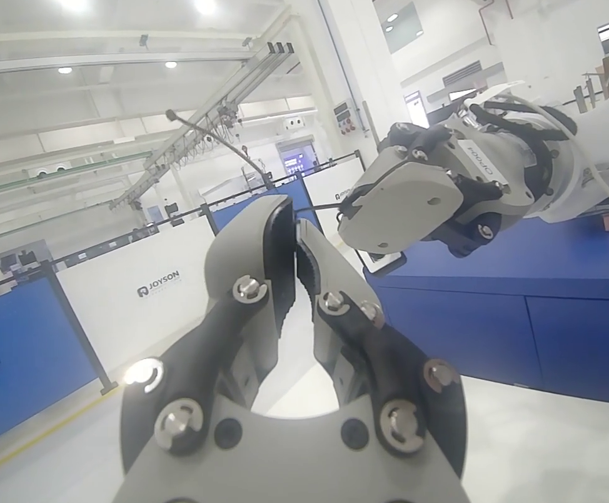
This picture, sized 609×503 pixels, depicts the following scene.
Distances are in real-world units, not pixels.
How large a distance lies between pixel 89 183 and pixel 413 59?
19.375ft

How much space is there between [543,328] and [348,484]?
1.672 feet

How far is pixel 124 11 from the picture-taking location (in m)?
2.732

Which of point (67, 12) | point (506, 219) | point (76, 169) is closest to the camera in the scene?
point (506, 219)

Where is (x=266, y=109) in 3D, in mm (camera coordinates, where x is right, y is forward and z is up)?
(-667, 4582, 2492)

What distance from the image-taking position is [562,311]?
0.409 m

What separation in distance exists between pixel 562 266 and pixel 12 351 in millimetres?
2716

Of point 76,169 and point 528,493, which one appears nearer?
point 528,493

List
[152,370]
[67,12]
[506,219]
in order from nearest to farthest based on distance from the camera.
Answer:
1. [152,370]
2. [506,219]
3. [67,12]

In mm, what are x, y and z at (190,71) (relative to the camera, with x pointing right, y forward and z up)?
(-1718, 3854, 2719)

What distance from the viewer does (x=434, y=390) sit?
0.070m

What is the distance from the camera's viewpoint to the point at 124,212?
4.166 metres

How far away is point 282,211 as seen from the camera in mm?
110

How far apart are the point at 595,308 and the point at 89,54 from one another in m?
4.409

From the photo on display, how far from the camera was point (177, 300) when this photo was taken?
2.413m

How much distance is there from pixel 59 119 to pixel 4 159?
2.693 ft

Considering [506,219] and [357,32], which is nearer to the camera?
[506,219]

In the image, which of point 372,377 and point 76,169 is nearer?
point 372,377

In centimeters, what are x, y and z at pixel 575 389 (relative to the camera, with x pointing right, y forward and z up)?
(38.1, 43.5, -19.0)

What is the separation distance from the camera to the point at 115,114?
3712 mm

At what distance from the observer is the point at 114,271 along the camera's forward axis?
2153 mm

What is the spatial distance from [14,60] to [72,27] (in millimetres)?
659

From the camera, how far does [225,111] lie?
375.3 cm
